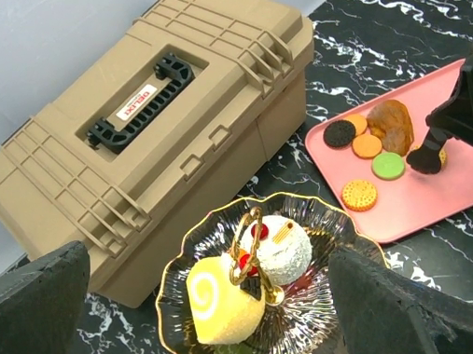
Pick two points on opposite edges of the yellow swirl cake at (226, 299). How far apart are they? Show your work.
Physical span ≈ 6.0 cm
Endpoints: (218, 256), (235, 343)
Apparent span = √((235 - 218)² + (343 - 256)²) = 89 px
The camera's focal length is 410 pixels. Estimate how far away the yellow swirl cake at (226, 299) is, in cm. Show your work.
Depth = focal length · physical span / apparent span = 410 · 6.0 / 89 = 27.6 cm
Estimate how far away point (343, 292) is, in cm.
13.3
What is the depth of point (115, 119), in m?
0.505
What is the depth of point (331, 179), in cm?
60.0
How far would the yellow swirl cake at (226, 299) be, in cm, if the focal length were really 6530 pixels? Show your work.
Depth = focal length · physical span / apparent span = 6530 · 6.0 / 89 = 440.2 cm
